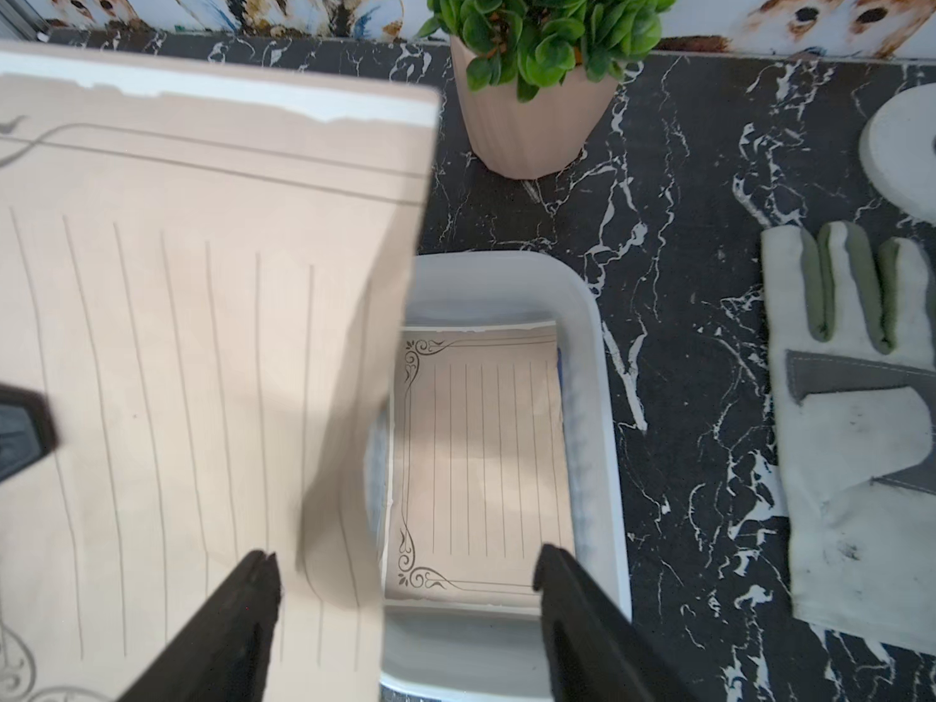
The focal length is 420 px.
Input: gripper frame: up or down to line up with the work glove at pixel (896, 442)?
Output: down
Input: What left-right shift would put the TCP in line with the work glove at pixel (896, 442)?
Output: right: 314 millimeters
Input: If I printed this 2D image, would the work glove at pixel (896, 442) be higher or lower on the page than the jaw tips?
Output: higher
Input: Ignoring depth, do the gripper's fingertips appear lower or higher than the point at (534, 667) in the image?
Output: higher
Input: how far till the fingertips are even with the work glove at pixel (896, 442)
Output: 154 millimeters
